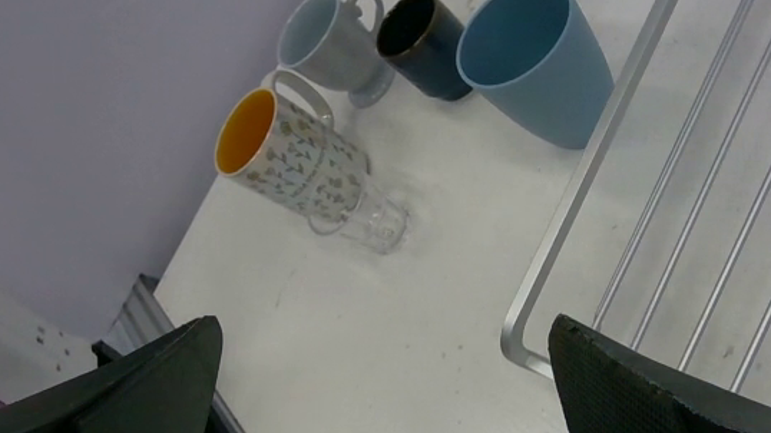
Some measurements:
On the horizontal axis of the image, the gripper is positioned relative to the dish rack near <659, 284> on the left.
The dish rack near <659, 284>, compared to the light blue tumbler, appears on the right side in the image.
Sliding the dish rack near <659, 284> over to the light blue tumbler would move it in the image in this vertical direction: up.
